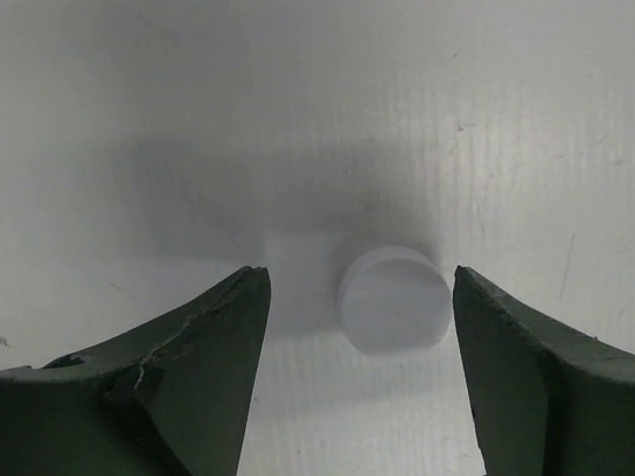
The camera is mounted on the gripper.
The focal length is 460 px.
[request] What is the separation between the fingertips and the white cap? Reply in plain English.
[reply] From the end effector fingertips to the white cap it is 0.6 in.
